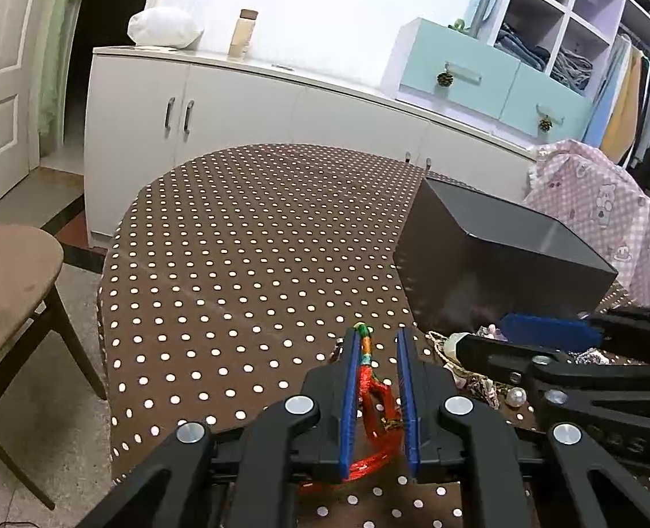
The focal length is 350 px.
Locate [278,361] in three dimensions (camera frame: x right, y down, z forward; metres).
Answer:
(-0.022, 0.044, 0.156)

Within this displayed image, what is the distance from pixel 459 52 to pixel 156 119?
969 mm

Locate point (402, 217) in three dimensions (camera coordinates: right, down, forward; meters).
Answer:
(0.076, -0.046, 0.342)

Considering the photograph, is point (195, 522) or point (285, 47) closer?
point (195, 522)

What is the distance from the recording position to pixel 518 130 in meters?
1.028

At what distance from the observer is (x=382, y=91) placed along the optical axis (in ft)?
3.983

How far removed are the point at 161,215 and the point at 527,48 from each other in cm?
123.3

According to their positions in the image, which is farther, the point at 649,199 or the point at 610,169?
the point at 610,169

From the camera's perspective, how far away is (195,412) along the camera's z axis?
0.123 m

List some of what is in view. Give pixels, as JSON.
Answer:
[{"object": "red braided cord", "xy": [370, 399]}]

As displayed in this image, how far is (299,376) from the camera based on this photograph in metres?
0.152

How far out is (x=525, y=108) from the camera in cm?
98.2

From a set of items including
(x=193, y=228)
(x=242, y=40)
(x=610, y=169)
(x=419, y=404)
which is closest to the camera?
(x=419, y=404)

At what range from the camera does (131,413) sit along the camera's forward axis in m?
0.114

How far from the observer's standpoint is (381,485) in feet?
0.372

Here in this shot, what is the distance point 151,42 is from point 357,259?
1.314 metres

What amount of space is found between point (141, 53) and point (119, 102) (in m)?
0.171

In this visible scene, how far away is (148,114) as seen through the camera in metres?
0.938
